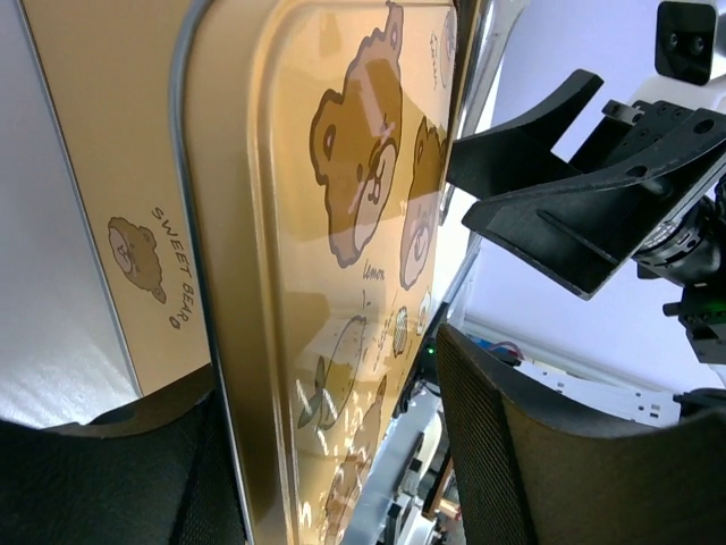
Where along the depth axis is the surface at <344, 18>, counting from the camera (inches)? Around 3 in
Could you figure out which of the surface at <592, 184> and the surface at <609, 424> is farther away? The surface at <592, 184>
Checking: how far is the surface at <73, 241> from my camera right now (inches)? Around 5 in
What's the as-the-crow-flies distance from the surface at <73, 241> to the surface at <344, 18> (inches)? Around 4 in
